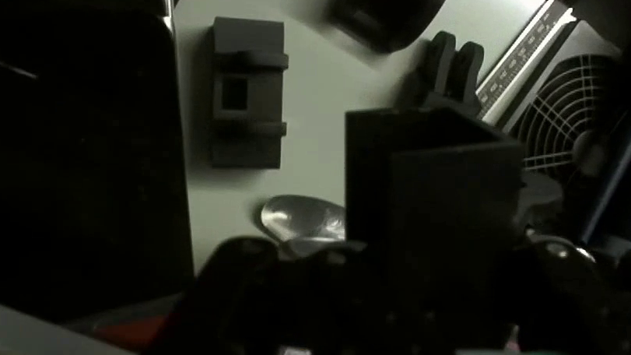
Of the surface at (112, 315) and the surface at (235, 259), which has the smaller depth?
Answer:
surface at (235, 259)
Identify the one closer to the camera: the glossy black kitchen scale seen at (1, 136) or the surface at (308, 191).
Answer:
glossy black kitchen scale seen at (1, 136)
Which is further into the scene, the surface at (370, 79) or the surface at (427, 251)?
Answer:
surface at (370, 79)
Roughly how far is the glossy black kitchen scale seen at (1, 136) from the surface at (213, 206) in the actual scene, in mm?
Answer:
109
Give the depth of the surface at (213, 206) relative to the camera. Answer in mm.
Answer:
325
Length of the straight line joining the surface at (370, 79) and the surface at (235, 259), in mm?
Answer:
231
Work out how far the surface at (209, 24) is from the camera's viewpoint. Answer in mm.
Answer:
314
